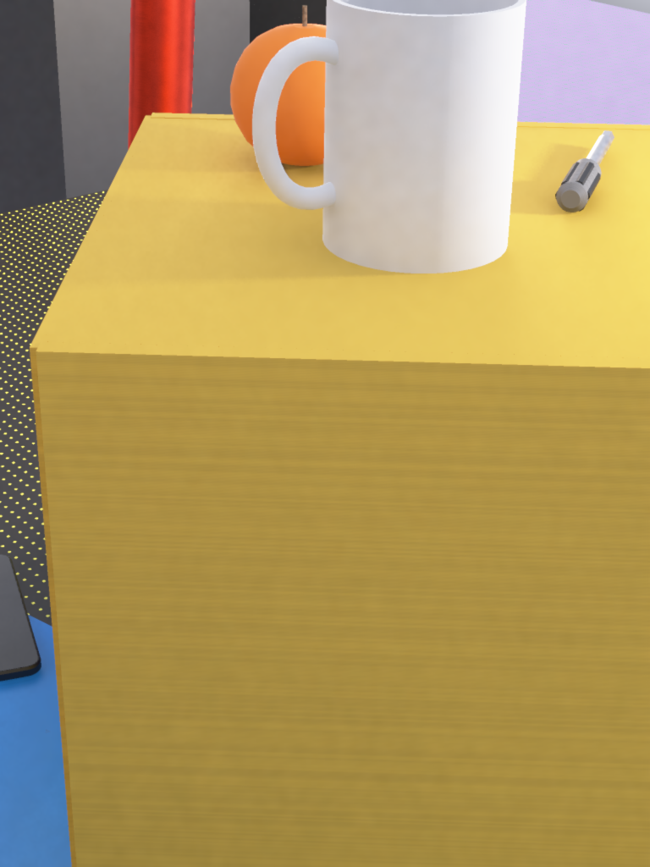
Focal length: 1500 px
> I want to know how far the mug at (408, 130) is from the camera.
62.8 cm
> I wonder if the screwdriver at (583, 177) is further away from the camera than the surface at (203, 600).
yep
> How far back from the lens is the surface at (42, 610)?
110.2 cm
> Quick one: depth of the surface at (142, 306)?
61.9 cm
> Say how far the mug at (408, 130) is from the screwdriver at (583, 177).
13.8 cm
